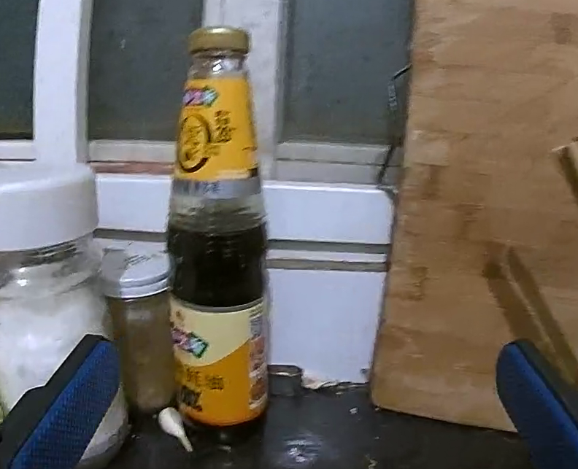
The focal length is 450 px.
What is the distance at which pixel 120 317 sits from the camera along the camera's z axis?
0.840 ft

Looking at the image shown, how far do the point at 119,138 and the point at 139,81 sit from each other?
0.048 metres

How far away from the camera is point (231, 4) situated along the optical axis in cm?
28.9

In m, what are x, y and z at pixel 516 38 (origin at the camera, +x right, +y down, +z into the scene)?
(0.144, -0.123, 0.238)

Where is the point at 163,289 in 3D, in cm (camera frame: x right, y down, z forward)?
(-7.7, 3.4, 26.5)

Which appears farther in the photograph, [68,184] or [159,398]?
[159,398]

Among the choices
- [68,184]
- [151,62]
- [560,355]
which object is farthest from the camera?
[151,62]

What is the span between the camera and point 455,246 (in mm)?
269

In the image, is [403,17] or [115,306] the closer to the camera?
[115,306]

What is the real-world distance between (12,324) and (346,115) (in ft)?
0.919

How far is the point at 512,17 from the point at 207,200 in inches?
8.66

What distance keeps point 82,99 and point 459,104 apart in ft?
0.876

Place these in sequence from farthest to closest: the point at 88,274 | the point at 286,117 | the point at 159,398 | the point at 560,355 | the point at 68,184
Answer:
the point at 286,117, the point at 159,398, the point at 560,355, the point at 88,274, the point at 68,184

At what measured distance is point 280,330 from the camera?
32.5 cm

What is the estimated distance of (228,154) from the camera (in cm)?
22.2

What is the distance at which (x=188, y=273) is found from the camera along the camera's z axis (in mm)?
235

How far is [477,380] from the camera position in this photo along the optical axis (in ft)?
0.884

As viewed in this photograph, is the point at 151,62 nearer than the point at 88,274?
No

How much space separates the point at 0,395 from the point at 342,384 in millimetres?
241

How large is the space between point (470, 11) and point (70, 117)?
29.0 centimetres

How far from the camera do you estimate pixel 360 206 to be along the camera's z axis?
1.003 ft

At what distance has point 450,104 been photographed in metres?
0.261

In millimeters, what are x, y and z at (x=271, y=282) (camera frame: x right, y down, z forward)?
(-13, 34, 316)
